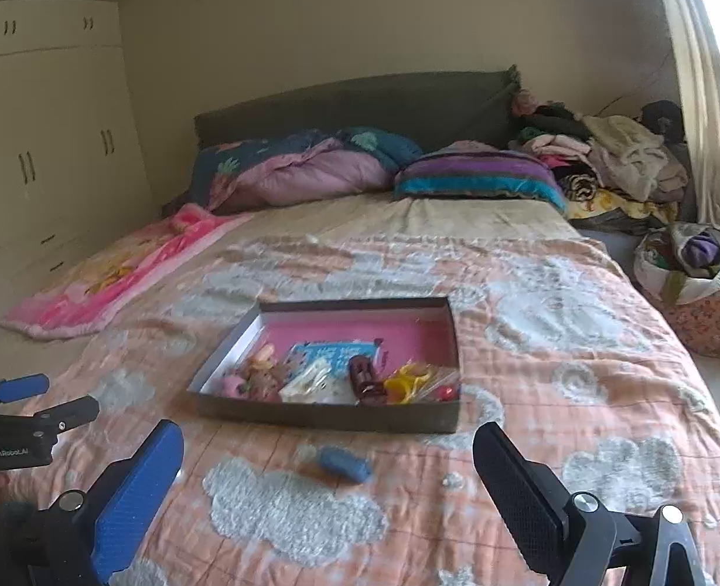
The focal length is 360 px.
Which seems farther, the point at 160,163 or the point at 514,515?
the point at 160,163

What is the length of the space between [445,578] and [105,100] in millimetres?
3358

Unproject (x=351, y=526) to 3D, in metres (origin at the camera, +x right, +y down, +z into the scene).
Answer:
(-0.003, 0.194, 0.255)

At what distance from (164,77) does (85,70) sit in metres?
0.709

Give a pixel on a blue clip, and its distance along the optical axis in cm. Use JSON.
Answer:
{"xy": [344, 463], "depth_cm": 29.0}

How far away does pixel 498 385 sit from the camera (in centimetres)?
38.0

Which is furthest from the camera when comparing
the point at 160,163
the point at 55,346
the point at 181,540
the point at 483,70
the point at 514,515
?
the point at 160,163

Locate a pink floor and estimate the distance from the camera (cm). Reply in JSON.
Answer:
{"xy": [413, 321], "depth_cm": 52.9}

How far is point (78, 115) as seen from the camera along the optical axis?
1850mm

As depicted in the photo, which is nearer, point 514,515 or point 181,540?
point 514,515

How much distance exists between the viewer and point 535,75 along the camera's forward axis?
1.769 metres

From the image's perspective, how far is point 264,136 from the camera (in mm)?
2190

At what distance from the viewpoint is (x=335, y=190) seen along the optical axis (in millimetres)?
1463

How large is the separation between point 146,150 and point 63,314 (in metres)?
2.466

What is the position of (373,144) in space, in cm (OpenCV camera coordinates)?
(6.4, -61.8, 140.6)

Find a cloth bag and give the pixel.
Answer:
(695, 286)

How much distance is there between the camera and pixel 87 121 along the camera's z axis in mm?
1948

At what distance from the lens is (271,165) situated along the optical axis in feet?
4.635

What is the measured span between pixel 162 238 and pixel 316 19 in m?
1.862

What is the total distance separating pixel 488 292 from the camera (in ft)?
1.955
